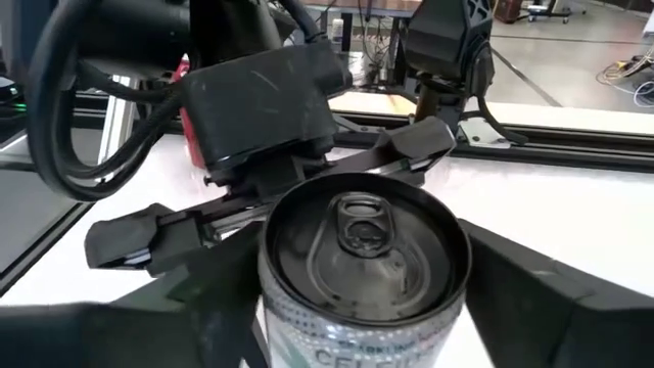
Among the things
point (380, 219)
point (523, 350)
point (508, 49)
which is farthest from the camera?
point (508, 49)

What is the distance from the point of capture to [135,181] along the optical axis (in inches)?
13.68

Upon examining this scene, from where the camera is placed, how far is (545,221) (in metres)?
0.323

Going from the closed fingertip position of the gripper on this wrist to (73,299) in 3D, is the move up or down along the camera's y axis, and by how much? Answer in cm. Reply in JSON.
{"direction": "down", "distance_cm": 6.5}

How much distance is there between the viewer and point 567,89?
283.1 cm

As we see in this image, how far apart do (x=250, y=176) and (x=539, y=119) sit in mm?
504

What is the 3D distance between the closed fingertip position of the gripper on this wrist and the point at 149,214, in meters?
0.088

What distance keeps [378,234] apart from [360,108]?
16.06 inches

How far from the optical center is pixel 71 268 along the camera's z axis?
25.8 centimetres

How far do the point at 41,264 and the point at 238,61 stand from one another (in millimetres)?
268

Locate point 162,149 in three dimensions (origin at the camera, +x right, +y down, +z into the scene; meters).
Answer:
(-0.197, -0.041, 0.398)

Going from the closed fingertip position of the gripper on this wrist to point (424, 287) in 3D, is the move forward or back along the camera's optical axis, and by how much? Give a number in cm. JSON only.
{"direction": "back", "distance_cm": 2.5}

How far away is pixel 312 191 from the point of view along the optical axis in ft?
0.333

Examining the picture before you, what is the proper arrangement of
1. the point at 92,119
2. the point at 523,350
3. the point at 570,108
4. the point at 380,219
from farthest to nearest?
the point at 570,108 → the point at 92,119 → the point at 380,219 → the point at 523,350

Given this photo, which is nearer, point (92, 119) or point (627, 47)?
point (92, 119)

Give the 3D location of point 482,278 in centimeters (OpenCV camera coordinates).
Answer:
(4.2, 2.5, 8.8)

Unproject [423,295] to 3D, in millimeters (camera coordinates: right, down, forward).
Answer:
(24, 28, 82)

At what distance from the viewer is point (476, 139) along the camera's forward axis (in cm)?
40.6

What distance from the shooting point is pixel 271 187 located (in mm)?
133

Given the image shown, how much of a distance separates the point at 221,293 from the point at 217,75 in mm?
71

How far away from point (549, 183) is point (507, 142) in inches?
2.63

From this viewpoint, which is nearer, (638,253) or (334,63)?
(334,63)

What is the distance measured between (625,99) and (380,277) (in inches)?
144.07

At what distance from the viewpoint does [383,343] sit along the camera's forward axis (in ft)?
0.241

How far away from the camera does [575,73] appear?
3.139m

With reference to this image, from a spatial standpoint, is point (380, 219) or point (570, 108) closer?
point (380, 219)

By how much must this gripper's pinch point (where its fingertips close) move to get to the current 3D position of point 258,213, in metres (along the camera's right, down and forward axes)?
(-0.041, -0.005, 0.038)
